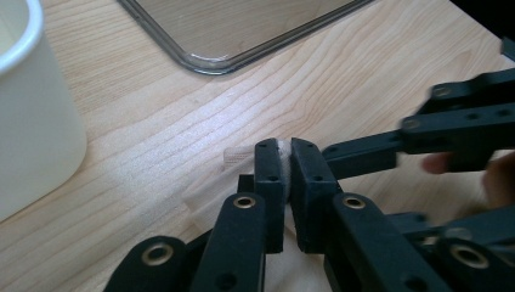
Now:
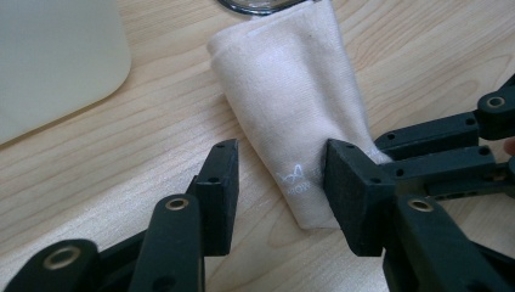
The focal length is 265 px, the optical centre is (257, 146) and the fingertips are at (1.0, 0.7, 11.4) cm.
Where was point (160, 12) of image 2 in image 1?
[111, 72]
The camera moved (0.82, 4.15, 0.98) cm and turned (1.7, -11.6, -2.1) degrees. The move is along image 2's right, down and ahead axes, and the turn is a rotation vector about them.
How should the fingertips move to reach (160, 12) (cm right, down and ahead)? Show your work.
Match in image 1: (111, 72)
Lens distortion: small
Without the rotation = (111, 72) rotated by (-1.7, 11.6, 2.1) degrees = (178, 82)
Disparity in y = 82 − 12 = 70 px
Pixels from centre = 82 − 146 = -64 px
Depth = (focal length × move down − pixels from centre × move ahead) ÷ disparity = (265 × 4.15 − (-64) × 0.98) ÷ 70 = (1099.75 − (-62.72)) ÷ 70 = 1162.47 ÷ 70 = 16.6 cm
Right of the camera = (x − centre x) × depth ÷ focal length = (160 − 257) × 16.6 ÷ 265 = -6.1 cm
Down from the camera = (y − centre y) × depth ÷ focal length = (12 − 146) × 16.6 ÷ 265 = -8.4 cm
From the fingertips = (right, down, depth) − fingertips = (-6.1, -8.4, 16.6) − (1.0, 0.7, 11.4) = (-7.1, -9.1, 5.2) cm
Would the fingertips close on that exact spot? no
